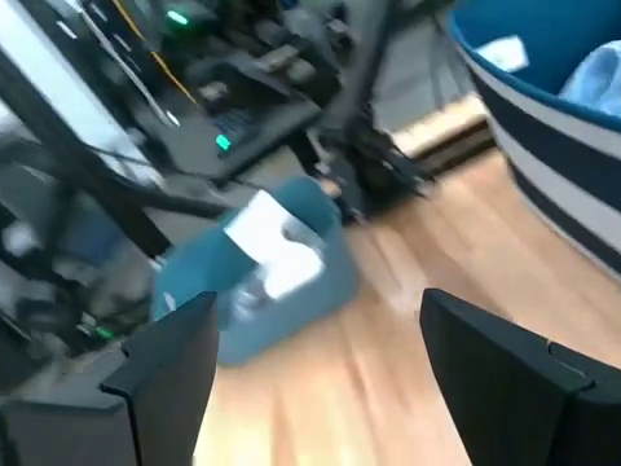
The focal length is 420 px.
Say the depth of the point at (196, 418).
0.083 m.
Which is farther from the spot the photo was taken from, the point at (532, 89) or the point at (327, 312)?
The point at (327, 312).
What is the true 3D distance from the point at (105, 193) to the point at (434, 361)?
0.580 m.
i need the depth for the point at (300, 206)
0.635 m.
Using depth, how far is the point at (196, 418) from the point at (327, 312)?
0.490 m.
